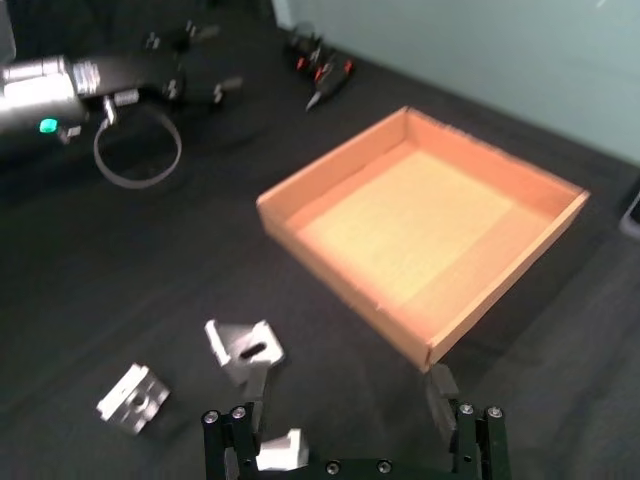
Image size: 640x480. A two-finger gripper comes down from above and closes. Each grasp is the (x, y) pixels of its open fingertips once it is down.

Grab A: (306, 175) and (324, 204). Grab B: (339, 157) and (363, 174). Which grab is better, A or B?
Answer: B

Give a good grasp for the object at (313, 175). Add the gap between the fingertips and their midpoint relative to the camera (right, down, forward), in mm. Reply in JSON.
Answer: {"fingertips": [[493, 260], [533, 298]], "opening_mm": 43, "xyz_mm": [154, 30, 311]}

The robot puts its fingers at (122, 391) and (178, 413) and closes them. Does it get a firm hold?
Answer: Yes

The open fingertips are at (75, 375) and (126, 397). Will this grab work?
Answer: No

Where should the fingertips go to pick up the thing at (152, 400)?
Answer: [[94, 458], [189, 363]]

